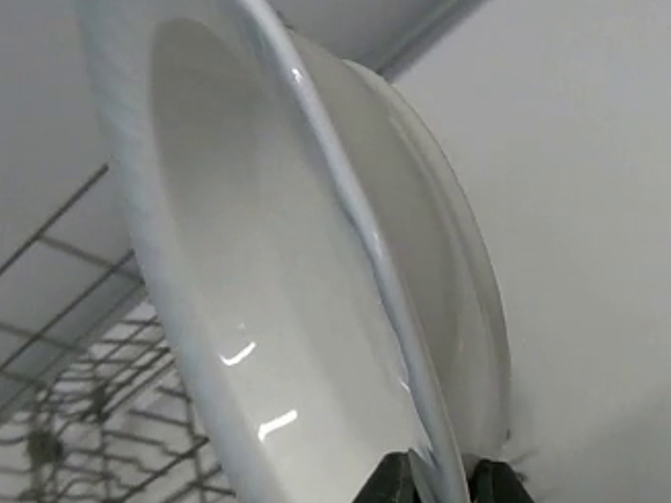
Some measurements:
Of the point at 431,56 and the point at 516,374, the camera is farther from the point at 431,56.
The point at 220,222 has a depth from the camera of 8.7 inches.
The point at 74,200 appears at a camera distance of 31.1 inches.
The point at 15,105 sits 29.0 inches from the camera.
